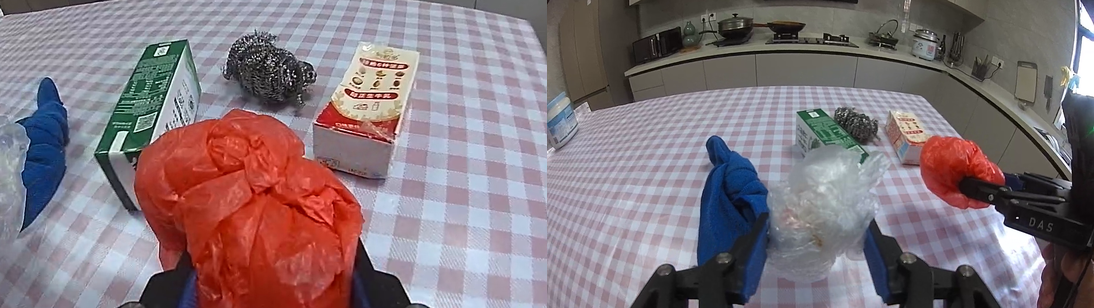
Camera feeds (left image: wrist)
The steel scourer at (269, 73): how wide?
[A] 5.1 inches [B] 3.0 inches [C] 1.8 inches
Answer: [C]
